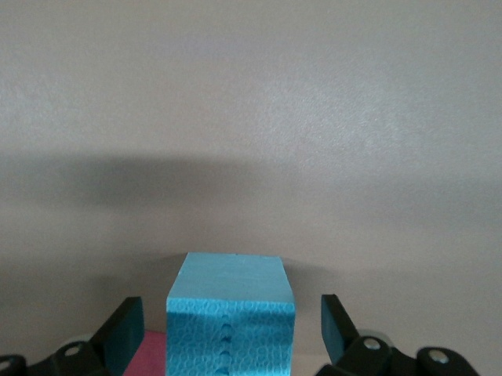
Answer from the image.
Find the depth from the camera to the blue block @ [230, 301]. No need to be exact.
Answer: 14cm.
